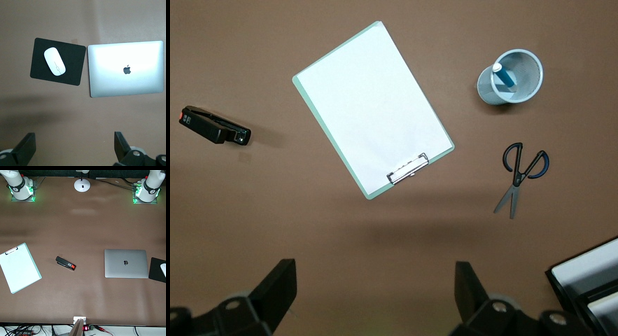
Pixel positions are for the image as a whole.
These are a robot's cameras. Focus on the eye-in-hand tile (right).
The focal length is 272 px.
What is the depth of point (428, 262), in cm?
60.8
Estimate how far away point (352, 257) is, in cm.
61.4
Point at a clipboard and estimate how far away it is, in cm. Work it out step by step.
Pixel: (373, 105)
Endpoints: (335, 48), (413, 173)
Apparent span = √((413 − 335)² + (173 − 48)²) = 147 px
Actual span ≈ 30.9 cm
Depth = focal length × actual span ÷ apparent span = 272 × 30.9 ÷ 147 = 57.2 cm
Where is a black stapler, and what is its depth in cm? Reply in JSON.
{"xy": [213, 126], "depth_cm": 50.9}
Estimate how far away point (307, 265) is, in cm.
62.0
